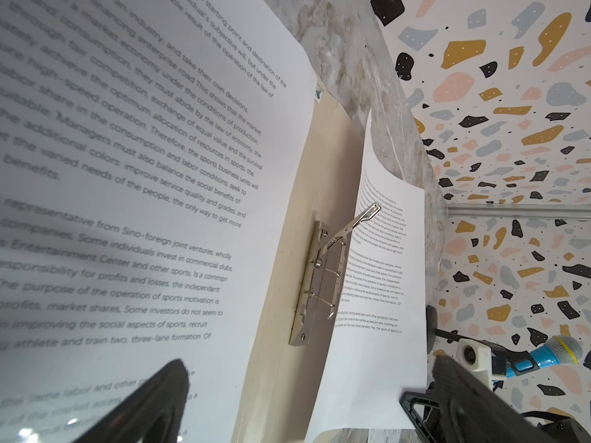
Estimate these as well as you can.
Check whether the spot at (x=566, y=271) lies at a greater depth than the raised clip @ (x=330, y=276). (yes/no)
Yes
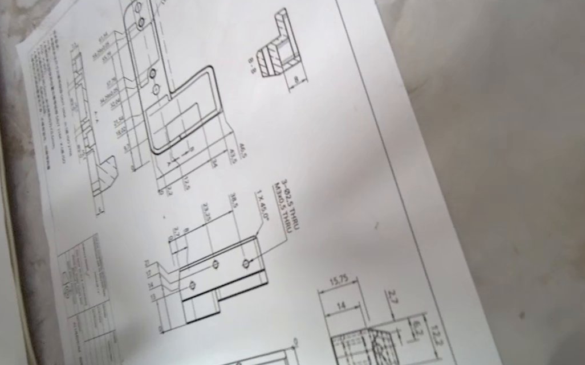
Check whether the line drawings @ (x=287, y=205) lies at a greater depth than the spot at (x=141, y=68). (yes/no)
No
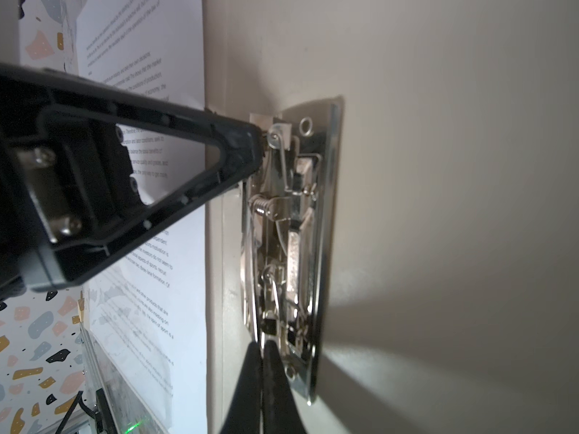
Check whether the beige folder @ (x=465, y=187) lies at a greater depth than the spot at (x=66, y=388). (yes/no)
No
